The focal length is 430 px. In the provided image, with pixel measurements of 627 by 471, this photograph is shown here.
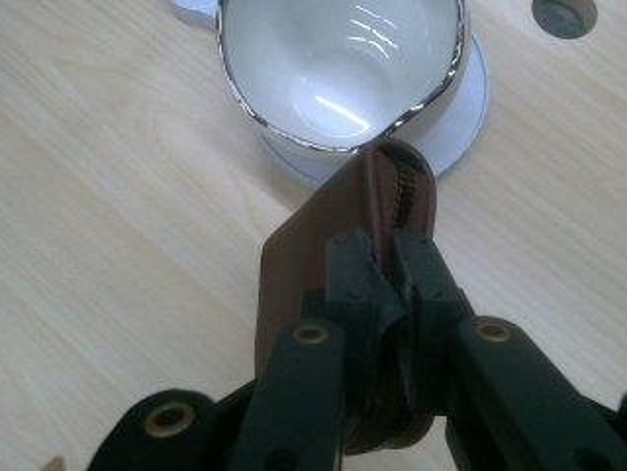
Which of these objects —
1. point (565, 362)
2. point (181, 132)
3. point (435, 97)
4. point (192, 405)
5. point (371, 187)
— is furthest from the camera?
point (181, 132)

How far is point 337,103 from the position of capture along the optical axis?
290 mm

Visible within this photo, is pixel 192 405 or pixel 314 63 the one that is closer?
pixel 192 405

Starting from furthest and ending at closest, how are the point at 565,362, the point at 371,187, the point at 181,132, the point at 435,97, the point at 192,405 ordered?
the point at 181,132, the point at 565,362, the point at 435,97, the point at 371,187, the point at 192,405

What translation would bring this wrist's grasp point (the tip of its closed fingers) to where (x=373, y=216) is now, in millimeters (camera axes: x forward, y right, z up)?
(8, 2, 12)

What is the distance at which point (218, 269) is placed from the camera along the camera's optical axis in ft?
0.92

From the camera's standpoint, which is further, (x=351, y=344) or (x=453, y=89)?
(x=453, y=89)

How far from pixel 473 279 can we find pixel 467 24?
0.15 meters

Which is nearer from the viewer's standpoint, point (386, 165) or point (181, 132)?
point (386, 165)

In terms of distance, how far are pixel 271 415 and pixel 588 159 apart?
31.1 centimetres

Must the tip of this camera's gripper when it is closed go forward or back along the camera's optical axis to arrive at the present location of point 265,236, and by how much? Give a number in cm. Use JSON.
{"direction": "forward", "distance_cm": 17.2}

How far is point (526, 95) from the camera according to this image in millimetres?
296

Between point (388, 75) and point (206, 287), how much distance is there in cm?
18.3

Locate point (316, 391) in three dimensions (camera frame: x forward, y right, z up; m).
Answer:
(0.061, 0.001, -0.022)

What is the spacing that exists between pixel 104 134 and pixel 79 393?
171 mm

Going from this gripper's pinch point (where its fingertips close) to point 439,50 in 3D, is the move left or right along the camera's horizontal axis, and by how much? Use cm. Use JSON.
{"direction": "right", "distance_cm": 5.2}

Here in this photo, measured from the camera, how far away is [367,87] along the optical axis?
289mm

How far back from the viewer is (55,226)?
0.29 meters

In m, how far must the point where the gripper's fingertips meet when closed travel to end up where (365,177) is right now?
0.03

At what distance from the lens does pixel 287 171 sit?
0.29m

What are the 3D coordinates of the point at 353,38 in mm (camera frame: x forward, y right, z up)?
(279, 27, 130)

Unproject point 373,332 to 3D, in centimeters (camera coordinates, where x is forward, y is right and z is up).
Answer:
(8.2, 1.2, -1.9)

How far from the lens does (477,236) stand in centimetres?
27.5

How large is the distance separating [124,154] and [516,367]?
0.970ft

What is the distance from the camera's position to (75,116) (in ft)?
1.01

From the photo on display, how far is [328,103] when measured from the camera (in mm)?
290

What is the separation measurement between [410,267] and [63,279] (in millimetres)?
266
